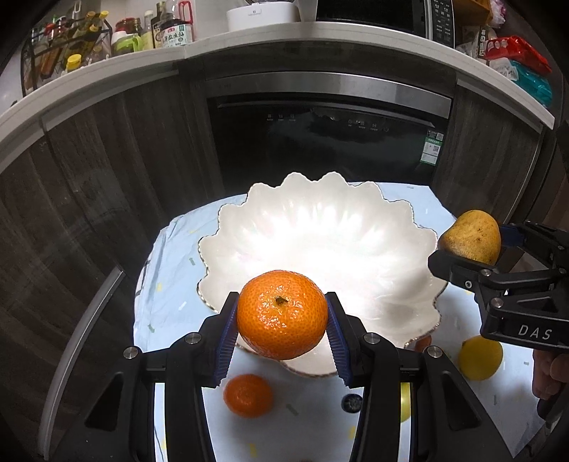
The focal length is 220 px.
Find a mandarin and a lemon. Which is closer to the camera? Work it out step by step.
Mandarin: pixel (281, 308), depth ~ 8.9 cm
Lemon: pixel (405, 400), depth ~ 13.2 cm
Comparison: 8.9 < 13.2
Answer: mandarin
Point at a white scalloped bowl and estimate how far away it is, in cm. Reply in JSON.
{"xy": [360, 244], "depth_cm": 30.5}
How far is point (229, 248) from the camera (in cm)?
26.6
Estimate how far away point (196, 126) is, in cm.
50.6
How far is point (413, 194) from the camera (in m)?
0.38
